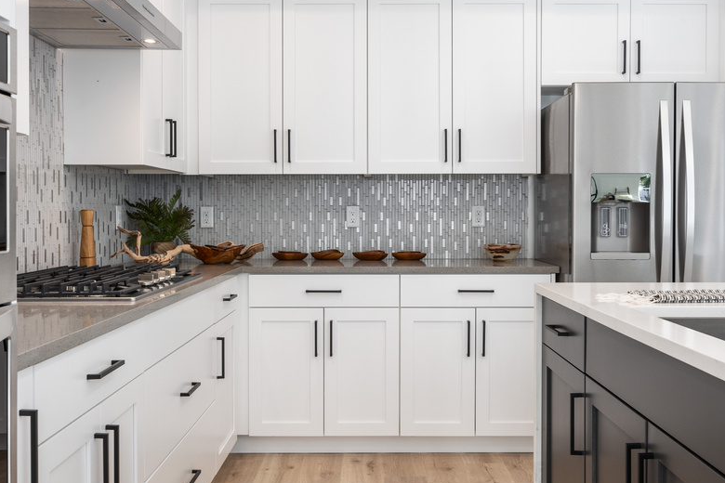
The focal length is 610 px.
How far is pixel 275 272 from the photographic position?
9.37 feet

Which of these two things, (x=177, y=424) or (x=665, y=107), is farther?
(x=665, y=107)

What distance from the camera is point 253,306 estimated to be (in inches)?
113

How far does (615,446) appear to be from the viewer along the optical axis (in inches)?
52.9

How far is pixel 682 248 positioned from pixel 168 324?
2.13 m

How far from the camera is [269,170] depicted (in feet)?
10.1

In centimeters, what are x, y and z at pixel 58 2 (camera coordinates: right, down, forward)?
(-94, -74, 186)

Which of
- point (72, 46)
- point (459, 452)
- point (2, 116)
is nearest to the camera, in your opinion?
point (2, 116)

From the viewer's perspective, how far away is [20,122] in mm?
1421

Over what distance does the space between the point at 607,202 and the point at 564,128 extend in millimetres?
389

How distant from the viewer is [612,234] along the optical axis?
2736 mm

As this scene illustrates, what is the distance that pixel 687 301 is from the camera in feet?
4.67

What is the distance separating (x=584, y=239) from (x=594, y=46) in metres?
1.04

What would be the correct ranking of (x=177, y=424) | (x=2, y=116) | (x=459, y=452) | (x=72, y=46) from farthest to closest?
(x=459, y=452), (x=72, y=46), (x=177, y=424), (x=2, y=116)

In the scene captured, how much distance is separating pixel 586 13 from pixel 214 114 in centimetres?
195

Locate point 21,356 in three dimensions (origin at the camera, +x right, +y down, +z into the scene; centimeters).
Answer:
(-60, 20, 109)

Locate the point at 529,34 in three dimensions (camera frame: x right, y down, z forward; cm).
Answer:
(84, -104, 300)

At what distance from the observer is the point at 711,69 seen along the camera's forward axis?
3009 millimetres

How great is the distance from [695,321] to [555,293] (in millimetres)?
385

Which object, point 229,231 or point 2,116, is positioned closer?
point 2,116

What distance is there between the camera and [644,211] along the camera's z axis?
2.72 m

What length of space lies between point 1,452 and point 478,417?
2307 millimetres

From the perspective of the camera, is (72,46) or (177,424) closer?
(177,424)
